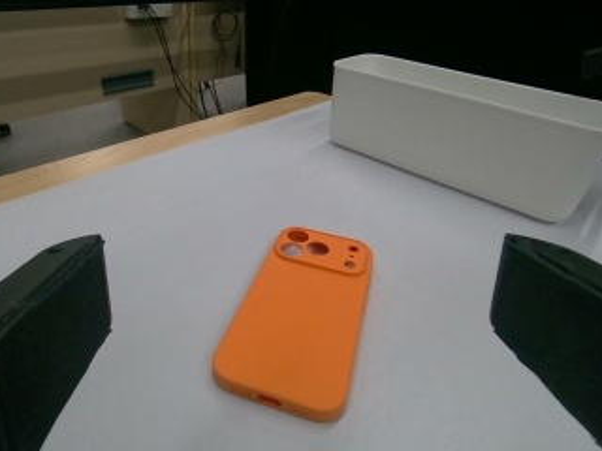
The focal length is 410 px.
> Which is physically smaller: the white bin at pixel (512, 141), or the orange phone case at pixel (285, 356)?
The orange phone case
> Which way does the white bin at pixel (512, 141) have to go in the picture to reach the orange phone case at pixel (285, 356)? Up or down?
Down
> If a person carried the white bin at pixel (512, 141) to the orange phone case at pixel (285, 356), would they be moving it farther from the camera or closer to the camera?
Closer
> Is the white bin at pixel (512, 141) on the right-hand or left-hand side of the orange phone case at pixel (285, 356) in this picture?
Right
